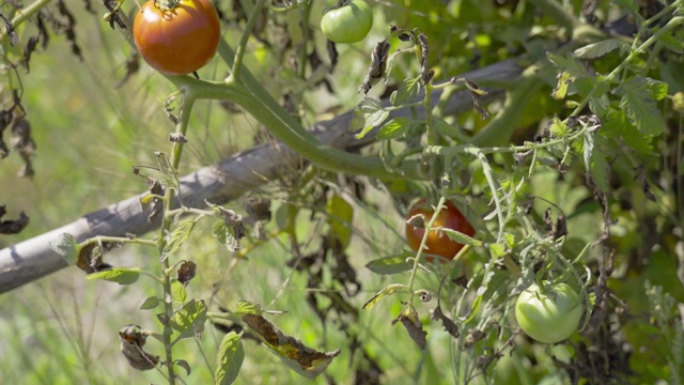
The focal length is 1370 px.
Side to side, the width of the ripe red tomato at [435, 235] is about 63 mm.
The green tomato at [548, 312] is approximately 52 mm in width.
